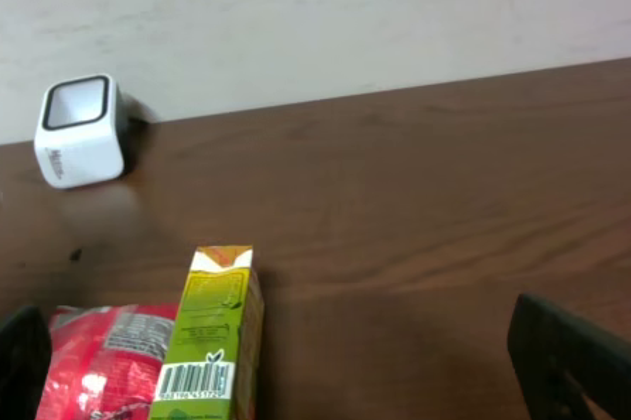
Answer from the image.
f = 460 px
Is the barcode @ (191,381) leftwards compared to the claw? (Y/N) Y.
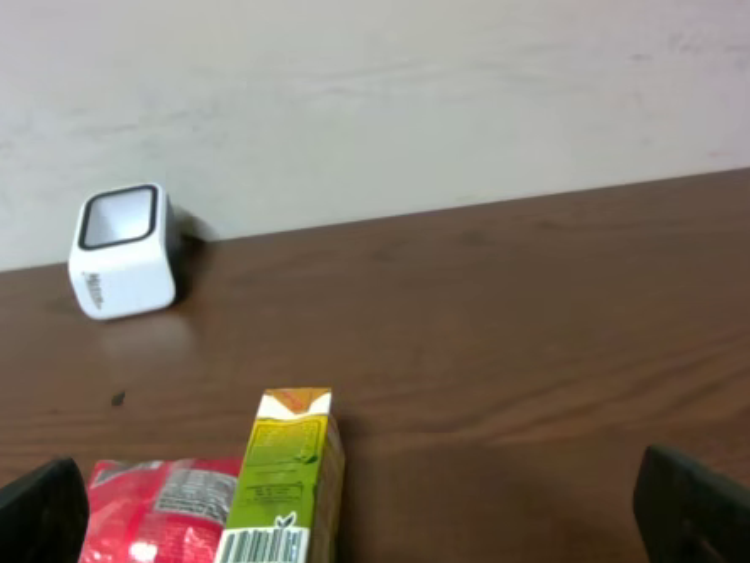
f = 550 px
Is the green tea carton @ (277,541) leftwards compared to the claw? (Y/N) Y.
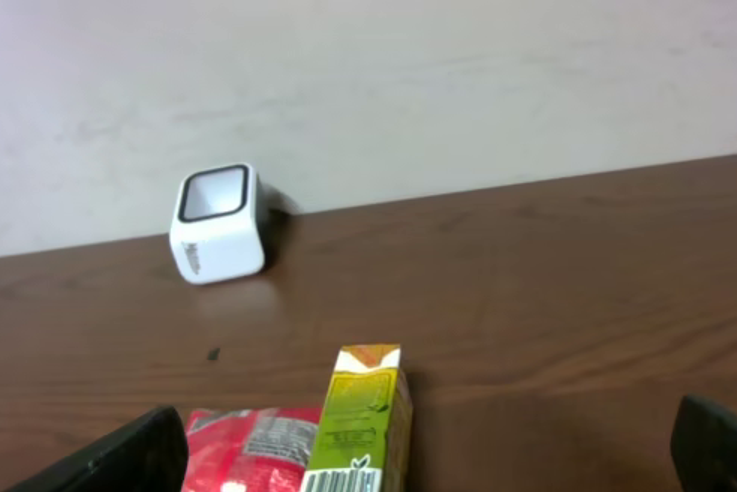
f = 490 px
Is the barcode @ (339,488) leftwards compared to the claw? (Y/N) Y.
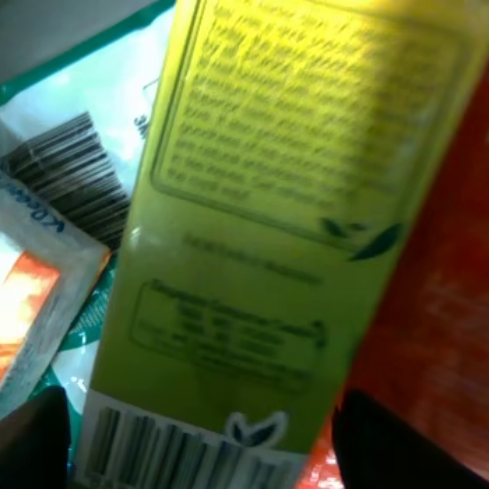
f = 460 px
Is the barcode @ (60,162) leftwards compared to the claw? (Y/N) Y.
